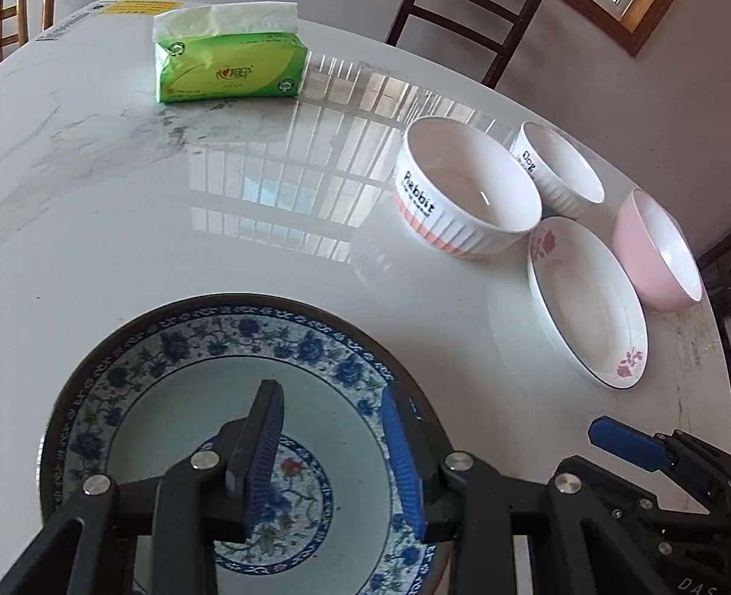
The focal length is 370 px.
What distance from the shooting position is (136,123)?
243 millimetres

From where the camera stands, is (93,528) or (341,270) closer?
(93,528)

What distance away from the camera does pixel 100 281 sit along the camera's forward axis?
0.178m

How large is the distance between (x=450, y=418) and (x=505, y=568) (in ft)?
0.561

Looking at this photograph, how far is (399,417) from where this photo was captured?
0.328 feet

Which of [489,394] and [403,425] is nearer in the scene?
[403,425]

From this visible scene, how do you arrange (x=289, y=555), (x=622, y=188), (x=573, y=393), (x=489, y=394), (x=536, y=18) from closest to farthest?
1. (x=289, y=555)
2. (x=489, y=394)
3. (x=573, y=393)
4. (x=622, y=188)
5. (x=536, y=18)

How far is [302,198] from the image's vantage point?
0.258m

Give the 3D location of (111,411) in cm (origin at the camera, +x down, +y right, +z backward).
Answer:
(5.4, -11.7, -13.5)

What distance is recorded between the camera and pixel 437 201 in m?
0.218

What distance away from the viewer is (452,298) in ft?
0.854

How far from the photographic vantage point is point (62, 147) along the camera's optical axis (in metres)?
0.208

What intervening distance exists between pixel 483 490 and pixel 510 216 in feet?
0.818

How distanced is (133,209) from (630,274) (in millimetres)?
448

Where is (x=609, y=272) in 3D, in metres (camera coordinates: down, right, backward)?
(-0.024, 0.256, -0.322)

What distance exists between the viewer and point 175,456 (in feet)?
0.479

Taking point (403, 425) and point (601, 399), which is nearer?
point (403, 425)

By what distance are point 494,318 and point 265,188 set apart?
0.641 ft

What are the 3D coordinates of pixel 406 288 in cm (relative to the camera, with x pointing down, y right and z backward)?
(-0.6, 2.8, -25.1)

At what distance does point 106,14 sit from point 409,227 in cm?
56.7

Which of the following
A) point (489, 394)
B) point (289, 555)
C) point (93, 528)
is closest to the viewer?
point (93, 528)

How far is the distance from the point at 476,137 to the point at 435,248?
0.102 metres

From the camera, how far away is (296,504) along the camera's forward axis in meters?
0.155
